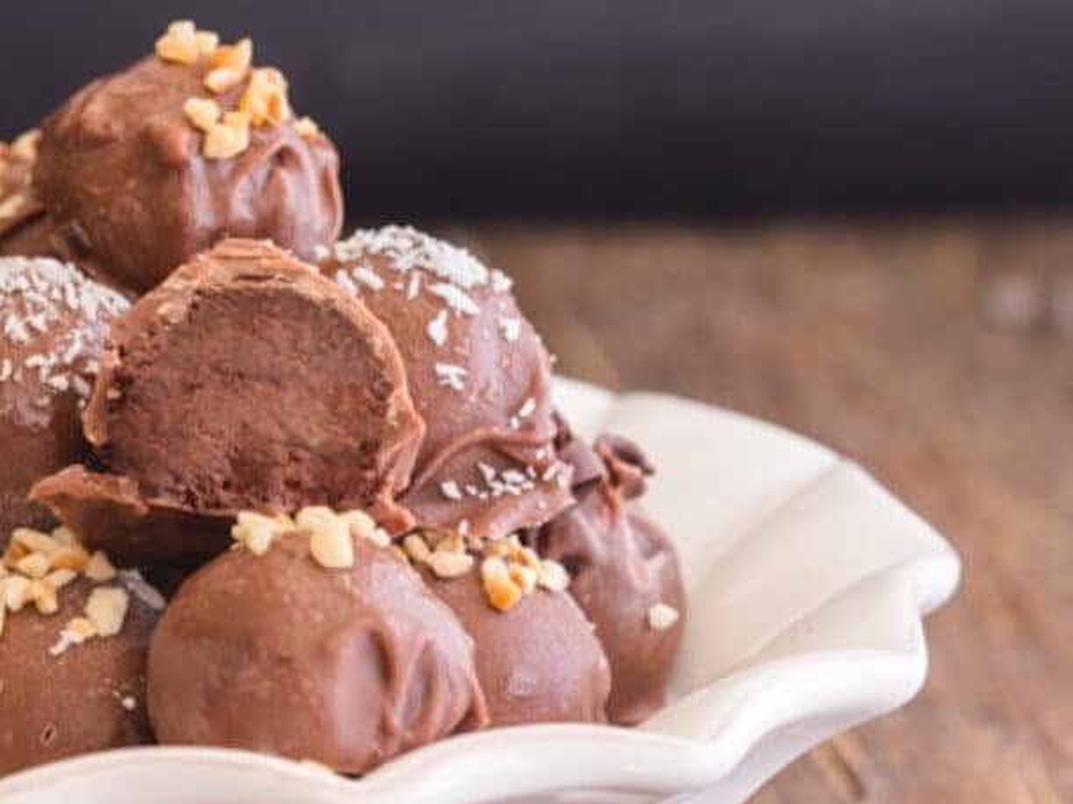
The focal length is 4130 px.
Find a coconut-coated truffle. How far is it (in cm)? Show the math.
Location: (462, 382)
Edges: (396, 227), (524, 527)
Apparent size = √((524 − 396)² + (527 − 227)²) = 326 px
True size ≈ 3.6 cm
Depth = focal length × true size / apparent size = 4130 × 3.6 / 326 = 45.6 cm
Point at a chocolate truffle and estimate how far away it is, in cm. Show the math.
Location: (246, 398)
Edges: (39, 485), (402, 370)
Apparent size = √((402 − 39)² + (485 − 370)²) = 381 px
True size ≈ 4.0 cm
Depth = focal length × true size / apparent size = 4130 × 4.0 / 381 = 43.4 cm
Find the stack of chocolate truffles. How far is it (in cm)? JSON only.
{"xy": [190, 470], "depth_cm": 44.1}
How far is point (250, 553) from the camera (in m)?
0.430
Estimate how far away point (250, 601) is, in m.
0.425
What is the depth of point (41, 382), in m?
0.448
